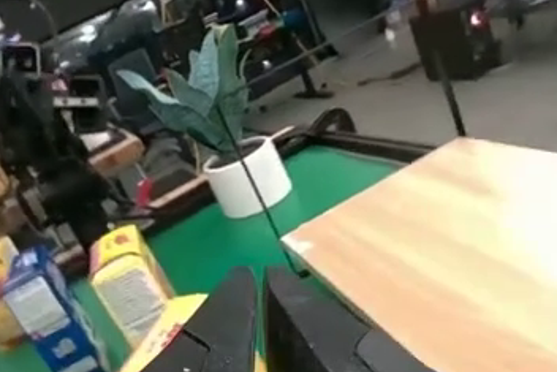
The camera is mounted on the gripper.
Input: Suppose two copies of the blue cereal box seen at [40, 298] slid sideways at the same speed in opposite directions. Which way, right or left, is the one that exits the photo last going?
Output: right
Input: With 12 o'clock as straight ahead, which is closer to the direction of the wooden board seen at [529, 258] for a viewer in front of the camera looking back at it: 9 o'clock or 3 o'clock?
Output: 9 o'clock
